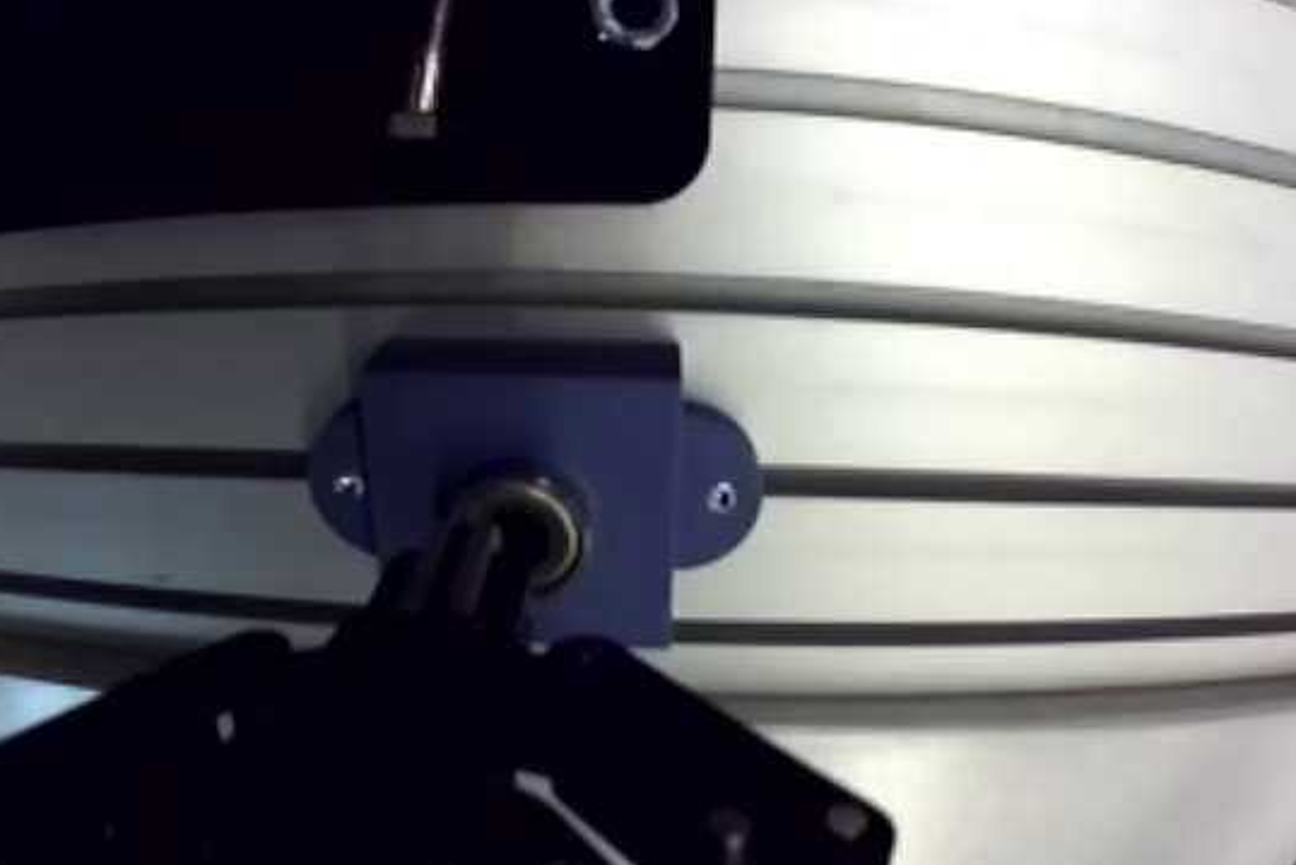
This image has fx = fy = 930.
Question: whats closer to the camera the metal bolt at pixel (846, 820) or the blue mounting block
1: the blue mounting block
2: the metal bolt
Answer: 2

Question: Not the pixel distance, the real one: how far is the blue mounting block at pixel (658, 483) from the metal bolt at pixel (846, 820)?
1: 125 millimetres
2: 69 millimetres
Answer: 1

